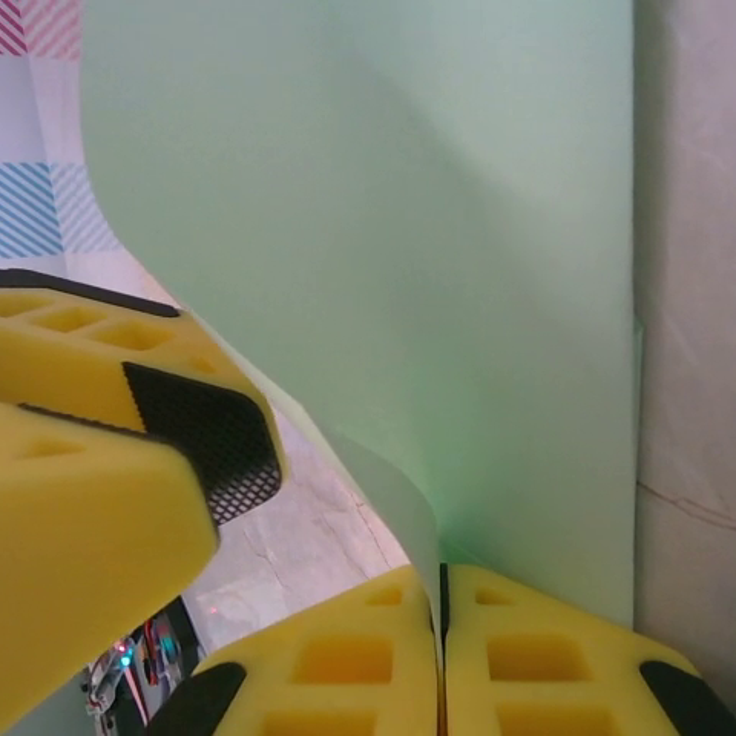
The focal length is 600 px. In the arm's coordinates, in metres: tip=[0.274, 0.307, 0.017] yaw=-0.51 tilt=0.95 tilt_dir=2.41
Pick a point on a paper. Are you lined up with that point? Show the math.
Paper: at (382, 190)
Spot straight below the gripper: (479, 579)
Gap right in the image: about -0.007 m
Gap up in the image: about 0.060 m
Image right, in the arm's axes = (cos(yaw), sin(yaw)) = (cos(-0.51), sin(-0.51)) = (0.873, -0.488)
Image up, in the arm's axes = (-sin(yaw), cos(yaw)) = (0.488, 0.873)
Move = gap right * image right + gap up * image up = -0.007 * (0.873, -0.488) + 0.060 * (0.488, 0.873) = (0.023, 0.056) m
Goal = tip + move = (0.274, 0.307) + (0.023, 0.056) = (0.297, 0.363) m
Length of the move = sqrt(0.023^2 + 0.056^2) = 0.061 m
Lined up (within 0.02 m)? 0.061 >= 0.02, so no
